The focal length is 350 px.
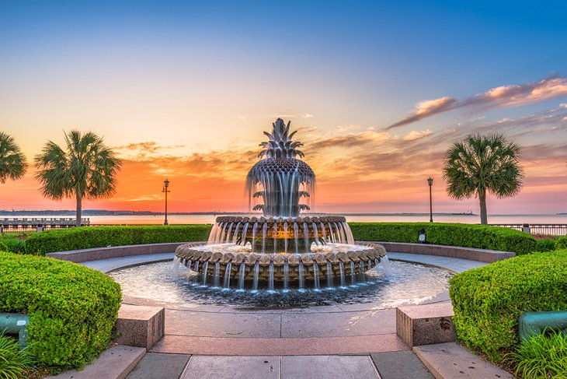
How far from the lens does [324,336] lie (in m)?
5.78

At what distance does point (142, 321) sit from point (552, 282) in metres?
5.23

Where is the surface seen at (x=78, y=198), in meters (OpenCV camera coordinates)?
(-15.78, 0.72, 26.97)

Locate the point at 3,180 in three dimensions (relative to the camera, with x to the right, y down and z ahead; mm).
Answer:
(-22252, -679, 27797)

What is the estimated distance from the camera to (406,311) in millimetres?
5262

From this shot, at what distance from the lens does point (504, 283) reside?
4.21m

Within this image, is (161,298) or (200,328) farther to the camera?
(161,298)

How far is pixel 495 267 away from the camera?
499cm

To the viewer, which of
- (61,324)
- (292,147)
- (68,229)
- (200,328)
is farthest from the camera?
(68,229)

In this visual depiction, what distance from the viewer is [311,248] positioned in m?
13.1

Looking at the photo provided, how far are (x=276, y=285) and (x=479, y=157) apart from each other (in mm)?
23470

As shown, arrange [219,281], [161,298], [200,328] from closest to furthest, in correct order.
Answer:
1. [200,328]
2. [161,298]
3. [219,281]

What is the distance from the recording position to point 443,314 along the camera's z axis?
5.01m

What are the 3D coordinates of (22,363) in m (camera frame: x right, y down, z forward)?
(-2.82, 1.87, 3.77)

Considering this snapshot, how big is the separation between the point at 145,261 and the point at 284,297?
8421 mm

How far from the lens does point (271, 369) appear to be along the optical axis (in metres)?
4.31

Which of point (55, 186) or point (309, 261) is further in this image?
point (55, 186)

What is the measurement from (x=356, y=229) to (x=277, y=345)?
16.6m

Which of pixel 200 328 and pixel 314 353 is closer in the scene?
pixel 314 353

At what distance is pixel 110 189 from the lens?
27.8m

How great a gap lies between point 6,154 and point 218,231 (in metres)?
25.1

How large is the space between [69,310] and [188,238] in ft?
55.0

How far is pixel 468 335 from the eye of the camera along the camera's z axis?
445 centimetres
